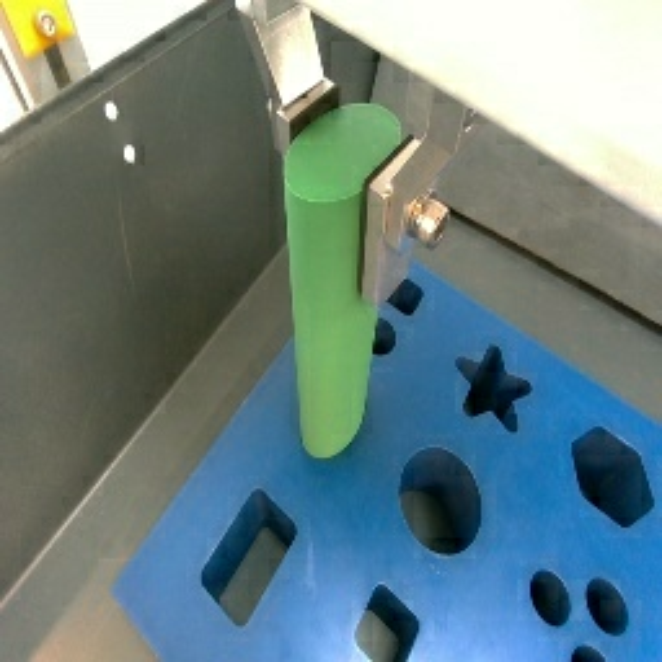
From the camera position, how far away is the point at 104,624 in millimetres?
224

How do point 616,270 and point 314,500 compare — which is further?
point 616,270

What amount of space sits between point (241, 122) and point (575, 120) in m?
0.26

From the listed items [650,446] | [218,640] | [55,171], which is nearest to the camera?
[218,640]

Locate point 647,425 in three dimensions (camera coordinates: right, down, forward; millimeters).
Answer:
(191, 42, 235)

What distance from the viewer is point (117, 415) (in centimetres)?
26.4

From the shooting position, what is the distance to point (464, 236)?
0.38 metres

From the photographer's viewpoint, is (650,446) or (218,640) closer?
(218,640)

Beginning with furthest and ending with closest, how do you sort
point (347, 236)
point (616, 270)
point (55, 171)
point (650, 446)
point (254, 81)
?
point (616, 270) → point (254, 81) → point (650, 446) → point (55, 171) → point (347, 236)

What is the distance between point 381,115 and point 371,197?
0.03m

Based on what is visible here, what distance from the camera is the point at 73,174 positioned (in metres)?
0.21

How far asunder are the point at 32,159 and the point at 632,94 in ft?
0.77

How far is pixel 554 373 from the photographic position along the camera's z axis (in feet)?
0.82

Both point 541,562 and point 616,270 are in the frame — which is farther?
point 616,270

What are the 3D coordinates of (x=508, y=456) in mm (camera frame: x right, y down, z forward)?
(103, 53, 224)

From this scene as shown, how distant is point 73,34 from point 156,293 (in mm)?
121

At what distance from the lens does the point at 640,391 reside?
30.4cm

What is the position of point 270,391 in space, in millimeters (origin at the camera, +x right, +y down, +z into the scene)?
(-32, 27, 239)

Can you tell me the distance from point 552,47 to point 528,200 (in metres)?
0.32

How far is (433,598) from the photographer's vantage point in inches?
7.50

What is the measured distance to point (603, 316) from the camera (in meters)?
0.34

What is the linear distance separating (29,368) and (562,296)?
0.39m

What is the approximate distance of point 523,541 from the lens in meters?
0.20
